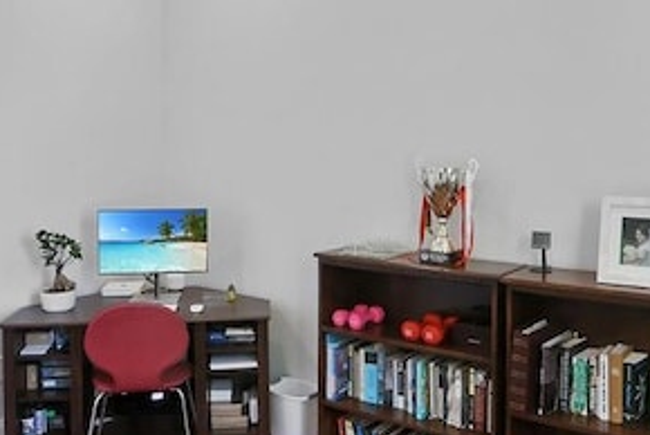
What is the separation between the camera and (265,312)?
3.47 metres

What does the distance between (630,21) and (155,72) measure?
8.61 feet

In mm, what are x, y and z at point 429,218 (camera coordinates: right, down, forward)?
(442, 3, 3052)

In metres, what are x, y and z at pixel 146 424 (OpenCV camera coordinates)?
(-0.93, 1.09, 3.98)

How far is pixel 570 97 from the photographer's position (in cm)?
277

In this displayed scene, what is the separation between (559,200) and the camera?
2822 millimetres

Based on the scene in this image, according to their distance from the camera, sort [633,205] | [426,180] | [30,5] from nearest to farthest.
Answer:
[633,205] < [426,180] < [30,5]

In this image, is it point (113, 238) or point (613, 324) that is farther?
point (113, 238)

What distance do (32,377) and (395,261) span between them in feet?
5.78

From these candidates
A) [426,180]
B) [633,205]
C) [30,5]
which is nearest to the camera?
[633,205]

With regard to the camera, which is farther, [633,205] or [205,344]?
[205,344]

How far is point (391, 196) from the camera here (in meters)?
3.33

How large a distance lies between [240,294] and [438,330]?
134 cm

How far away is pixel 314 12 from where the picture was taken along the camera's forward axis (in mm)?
3526

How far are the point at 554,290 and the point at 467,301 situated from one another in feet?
2.05

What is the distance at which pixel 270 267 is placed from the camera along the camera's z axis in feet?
12.5

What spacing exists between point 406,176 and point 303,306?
90 cm

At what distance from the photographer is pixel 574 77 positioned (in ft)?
9.04

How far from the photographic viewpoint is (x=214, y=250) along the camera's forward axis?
4.05 m

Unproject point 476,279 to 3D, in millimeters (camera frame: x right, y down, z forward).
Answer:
(571, 229, 2722)

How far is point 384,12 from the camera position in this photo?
3282 mm

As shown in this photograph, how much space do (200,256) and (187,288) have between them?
31 cm

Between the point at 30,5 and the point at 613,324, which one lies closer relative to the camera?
the point at 613,324
